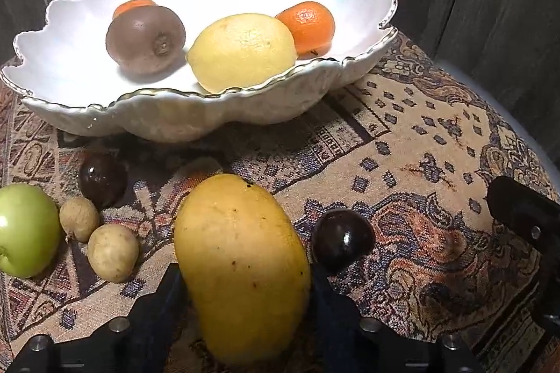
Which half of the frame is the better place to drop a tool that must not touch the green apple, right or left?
Right
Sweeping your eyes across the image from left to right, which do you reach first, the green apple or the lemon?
The green apple
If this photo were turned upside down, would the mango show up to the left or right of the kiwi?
Left
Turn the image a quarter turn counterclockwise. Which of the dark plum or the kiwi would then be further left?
The kiwi
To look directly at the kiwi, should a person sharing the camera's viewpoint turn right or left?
Left
